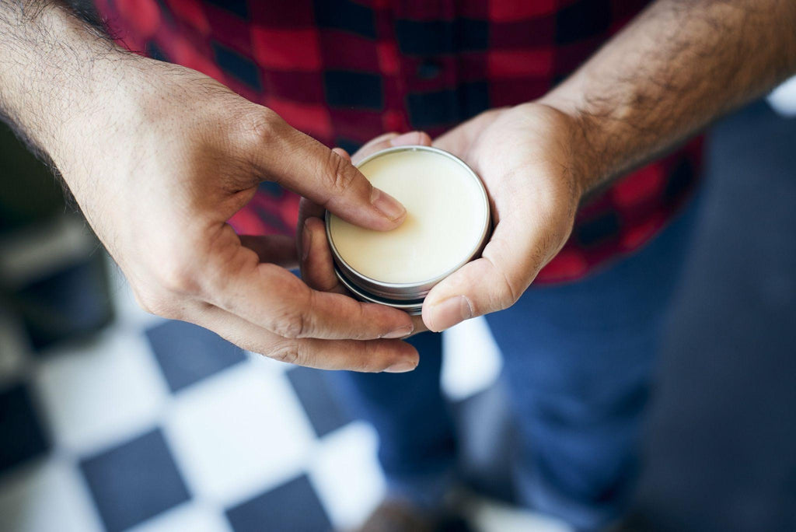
est. distance the open tin at x=413, y=289 to the beard balm at x=423, y=229: 3.1 cm.
estimated depth of the beard balm at x=423, y=229: 37.5 cm.
sensor-to-open tin at x=413, y=289 distance: 35.6 cm.
estimated depth of pixel x=620, y=80: 38.9 cm.
3D distance between pixel x=375, y=69 and pixel x=620, y=80: 10.5 cm.
3D dist pixel x=419, y=89 to pixel x=426, y=85: 0.3 cm.
